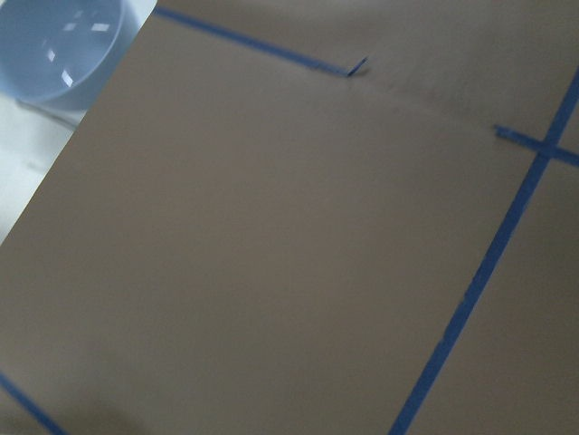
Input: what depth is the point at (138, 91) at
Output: approx. 42.0 centimetres
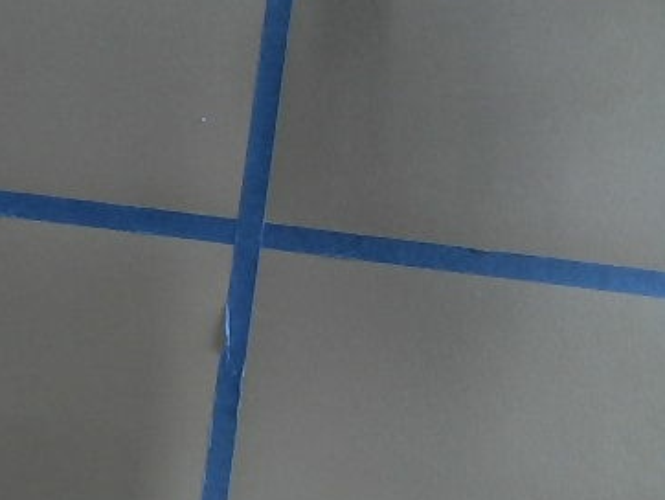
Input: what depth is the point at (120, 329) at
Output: approx. 32.0 centimetres
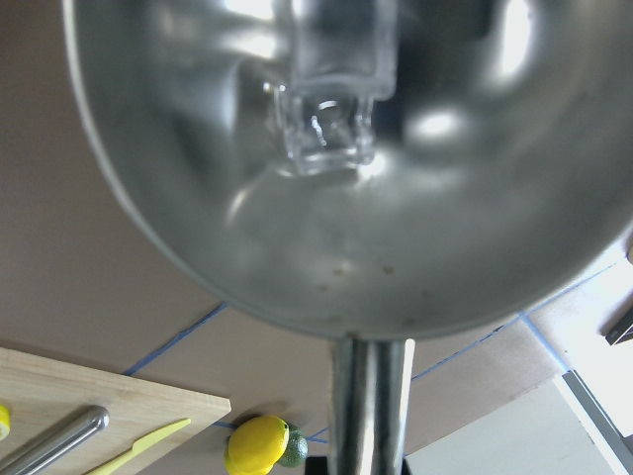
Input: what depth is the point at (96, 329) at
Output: approx. 39.4 centimetres
